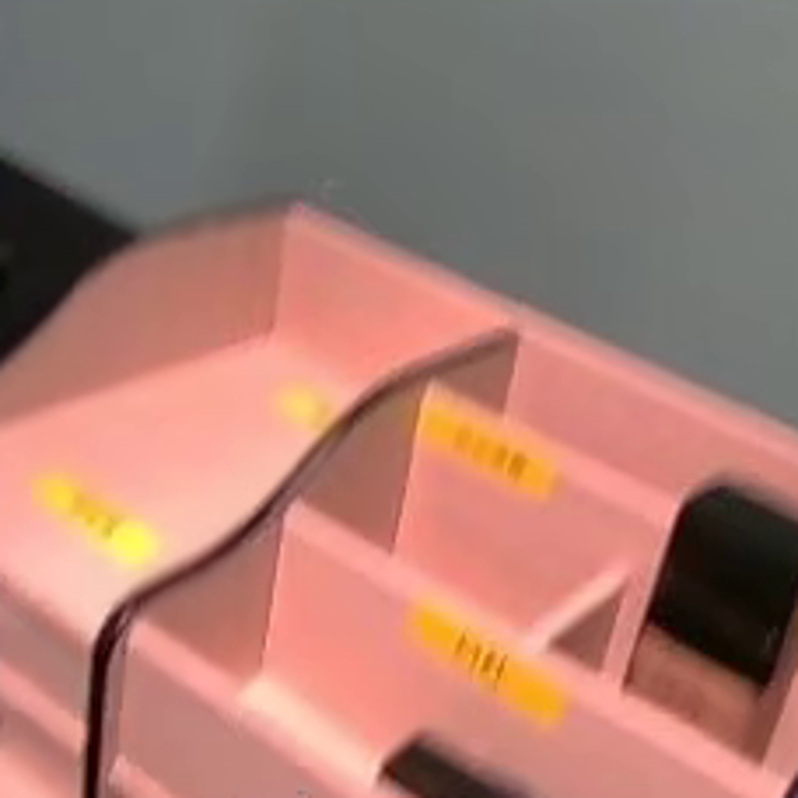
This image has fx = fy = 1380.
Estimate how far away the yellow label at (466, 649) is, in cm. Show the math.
True size: about 4.7 cm
Opposite edges: (415, 616), (561, 712)
Size in pixels = sqrt((561 - 415)^2 + (712 - 616)^2) = 175 px
Distance = focal length * true size / size in pixels = 1380 * 4.7 / 175 = 37.1 cm
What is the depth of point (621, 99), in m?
0.612
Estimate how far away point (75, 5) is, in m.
0.814
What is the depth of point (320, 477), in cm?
39.8
